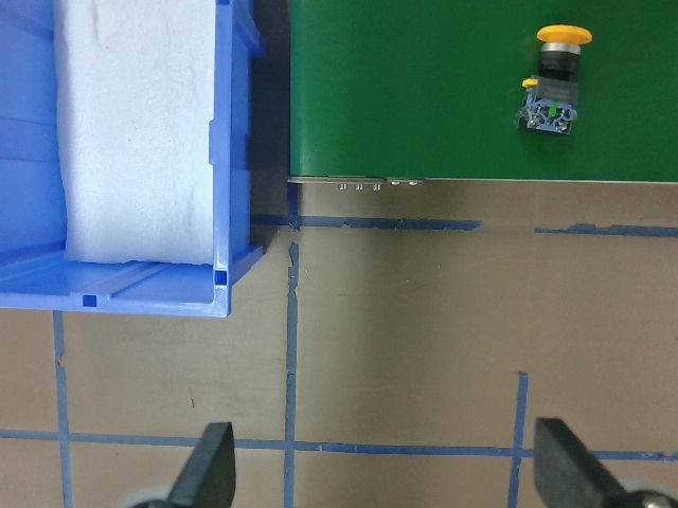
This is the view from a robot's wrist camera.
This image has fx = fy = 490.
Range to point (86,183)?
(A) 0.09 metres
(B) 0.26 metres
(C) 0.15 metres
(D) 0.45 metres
(D)
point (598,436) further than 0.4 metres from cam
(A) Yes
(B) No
(A)
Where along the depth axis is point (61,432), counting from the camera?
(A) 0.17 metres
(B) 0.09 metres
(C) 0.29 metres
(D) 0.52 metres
(D)
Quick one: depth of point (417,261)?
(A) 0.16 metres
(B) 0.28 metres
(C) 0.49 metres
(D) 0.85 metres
(C)
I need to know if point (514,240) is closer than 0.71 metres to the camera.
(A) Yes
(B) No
(A)
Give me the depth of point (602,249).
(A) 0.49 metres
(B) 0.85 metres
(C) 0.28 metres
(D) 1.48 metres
(A)
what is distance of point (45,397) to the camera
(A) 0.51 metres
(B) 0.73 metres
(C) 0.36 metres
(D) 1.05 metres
(A)
